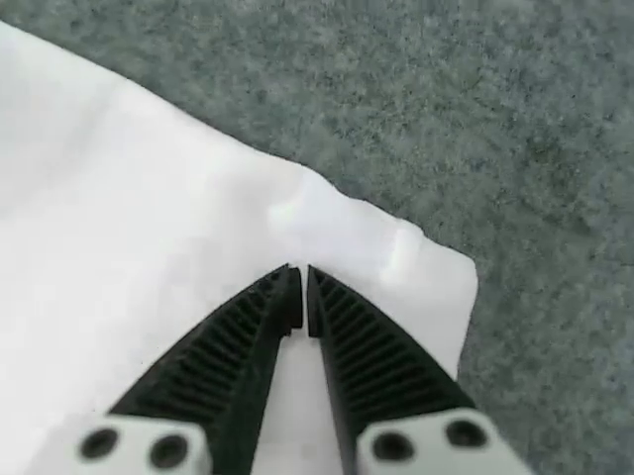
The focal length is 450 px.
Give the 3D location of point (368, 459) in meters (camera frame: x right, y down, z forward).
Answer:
(0.009, 0.036, 0.070)

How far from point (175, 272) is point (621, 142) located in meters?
0.174

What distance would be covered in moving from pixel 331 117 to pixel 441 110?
0.040 metres

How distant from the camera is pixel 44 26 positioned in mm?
129

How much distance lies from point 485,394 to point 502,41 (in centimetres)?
12.9

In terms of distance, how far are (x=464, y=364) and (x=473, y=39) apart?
4.60 inches

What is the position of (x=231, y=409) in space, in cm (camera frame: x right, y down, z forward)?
(-1.5, 3.3, 8.4)

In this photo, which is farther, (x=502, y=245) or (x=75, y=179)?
(x=502, y=245)

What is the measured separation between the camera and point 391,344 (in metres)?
0.100

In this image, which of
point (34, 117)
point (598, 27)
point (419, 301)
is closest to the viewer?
point (34, 117)

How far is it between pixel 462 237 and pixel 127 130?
0.381 feet

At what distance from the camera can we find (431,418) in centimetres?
7.7

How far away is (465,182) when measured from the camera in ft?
0.528

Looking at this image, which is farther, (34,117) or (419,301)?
(419,301)

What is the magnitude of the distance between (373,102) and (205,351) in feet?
0.326

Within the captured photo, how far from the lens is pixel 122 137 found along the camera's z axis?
0.132 metres

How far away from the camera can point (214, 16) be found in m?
0.140

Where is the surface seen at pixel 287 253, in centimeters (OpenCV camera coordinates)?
(-0.8, 0.7, 14.3)

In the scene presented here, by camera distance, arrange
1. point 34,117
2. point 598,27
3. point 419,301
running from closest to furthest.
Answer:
point 34,117 < point 419,301 < point 598,27

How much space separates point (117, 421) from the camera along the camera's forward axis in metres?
0.076

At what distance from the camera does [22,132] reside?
12.6 centimetres

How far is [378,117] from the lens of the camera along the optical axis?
6.03 inches
